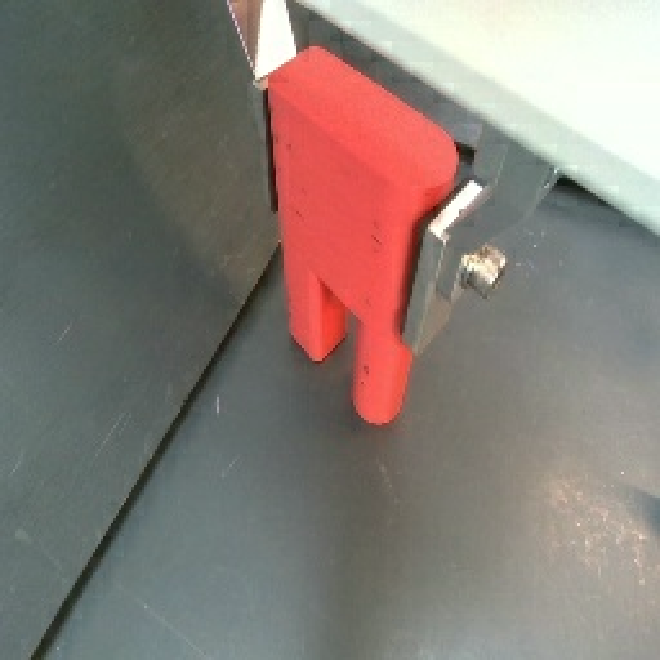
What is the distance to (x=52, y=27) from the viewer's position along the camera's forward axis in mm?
162

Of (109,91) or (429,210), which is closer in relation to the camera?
(429,210)

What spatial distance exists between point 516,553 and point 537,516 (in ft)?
0.050

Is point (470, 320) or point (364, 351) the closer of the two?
point (364, 351)

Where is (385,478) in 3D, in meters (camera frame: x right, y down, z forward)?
(0.027, 0.046, 0.172)

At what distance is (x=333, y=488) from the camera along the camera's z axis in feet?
0.559

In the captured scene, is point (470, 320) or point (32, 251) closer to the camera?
point (32, 251)

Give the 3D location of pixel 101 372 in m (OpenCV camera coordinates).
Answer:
(-0.088, 0.012, 0.161)

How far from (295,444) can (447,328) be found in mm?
89

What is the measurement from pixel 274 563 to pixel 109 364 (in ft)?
0.293

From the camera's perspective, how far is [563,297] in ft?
0.697

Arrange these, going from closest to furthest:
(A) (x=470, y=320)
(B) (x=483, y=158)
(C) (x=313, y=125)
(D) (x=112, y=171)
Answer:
1. (B) (x=483, y=158)
2. (C) (x=313, y=125)
3. (D) (x=112, y=171)
4. (A) (x=470, y=320)

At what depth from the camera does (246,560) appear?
158 mm

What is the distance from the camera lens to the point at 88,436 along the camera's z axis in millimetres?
156

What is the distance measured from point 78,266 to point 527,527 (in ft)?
0.640

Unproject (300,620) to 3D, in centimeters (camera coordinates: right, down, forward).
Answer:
(-0.8, 8.0, 14.8)

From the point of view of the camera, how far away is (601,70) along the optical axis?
0.198 feet

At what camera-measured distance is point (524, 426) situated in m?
0.180

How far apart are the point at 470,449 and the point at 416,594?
5.2cm

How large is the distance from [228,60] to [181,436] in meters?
0.150

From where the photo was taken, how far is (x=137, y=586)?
0.155 metres

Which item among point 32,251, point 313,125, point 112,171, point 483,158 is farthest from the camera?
point 112,171

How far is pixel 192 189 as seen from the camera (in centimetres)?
19.5
